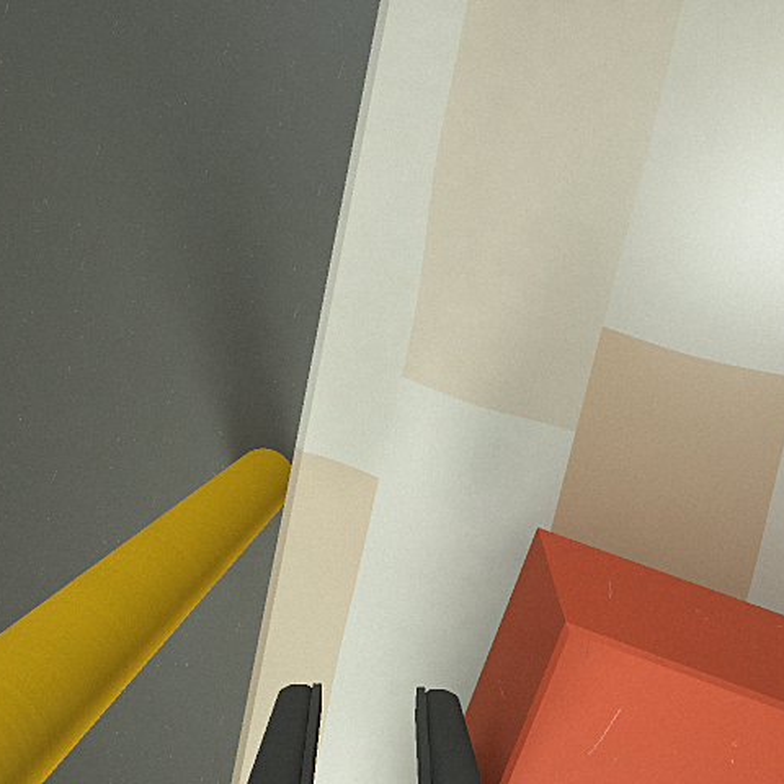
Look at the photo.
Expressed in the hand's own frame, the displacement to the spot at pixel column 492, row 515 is 2.2 centimeters right, 1.8 centimeters up and 2.6 centimeters forward.
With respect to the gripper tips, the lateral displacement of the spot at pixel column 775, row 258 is 6.7 centimeters right.
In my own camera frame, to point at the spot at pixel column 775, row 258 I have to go up.
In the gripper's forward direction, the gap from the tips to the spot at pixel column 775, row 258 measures 3.2 centimeters.
